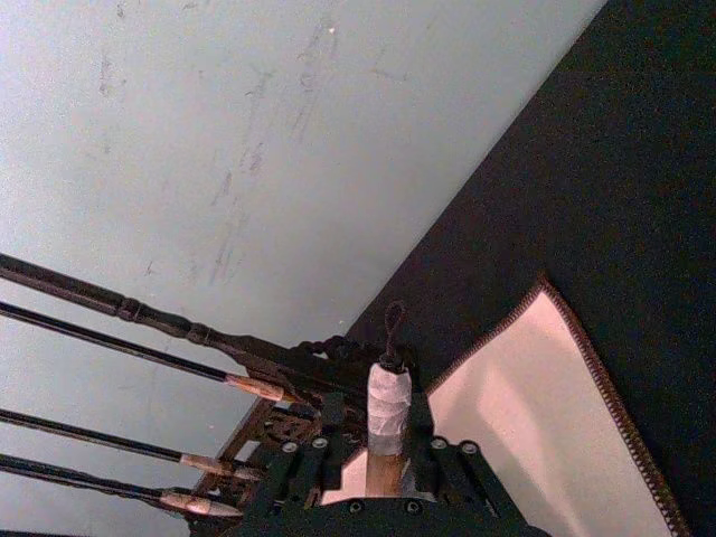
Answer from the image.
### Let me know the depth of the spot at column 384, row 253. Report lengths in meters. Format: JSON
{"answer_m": 0.439}

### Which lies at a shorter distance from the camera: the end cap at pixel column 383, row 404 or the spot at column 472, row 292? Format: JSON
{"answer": "end cap at pixel column 383, row 404"}

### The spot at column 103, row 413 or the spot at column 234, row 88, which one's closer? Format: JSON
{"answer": "spot at column 234, row 88"}

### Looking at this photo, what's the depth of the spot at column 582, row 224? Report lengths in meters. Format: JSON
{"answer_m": 0.243}

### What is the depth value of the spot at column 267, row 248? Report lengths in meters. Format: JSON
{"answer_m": 0.431}

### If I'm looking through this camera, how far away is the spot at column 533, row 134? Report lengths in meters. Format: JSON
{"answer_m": 0.314}

